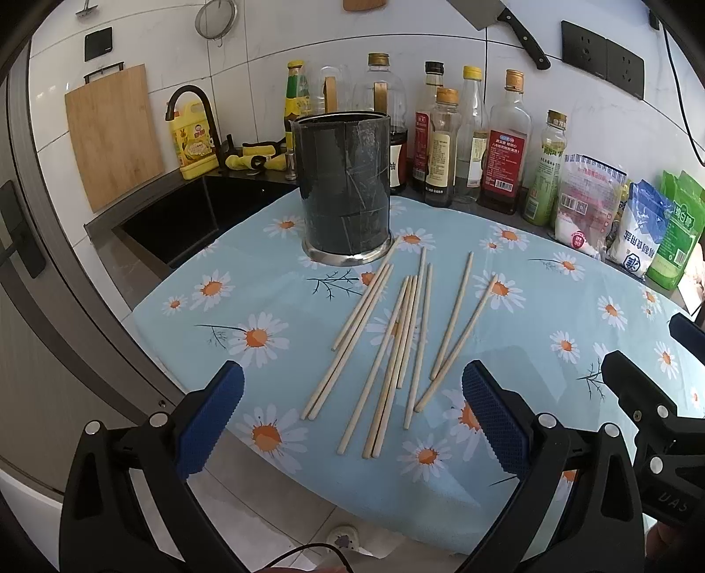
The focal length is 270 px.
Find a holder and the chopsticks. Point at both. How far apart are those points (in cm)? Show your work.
Holder: at (344, 189), depth ≈ 26.2 cm
Chopsticks: at (397, 336), depth ≈ 23.9 cm
Offset in the image plane ≈ 15.0 cm
Depth offset = 26.2 - 23.9 = 2.3 cm
Total distance = √(offset in the image plane² + depth offset²) = √(15.0² + 2.3²) = 15.2 cm
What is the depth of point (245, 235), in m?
0.38
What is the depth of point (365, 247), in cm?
31.6
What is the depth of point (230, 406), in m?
0.10
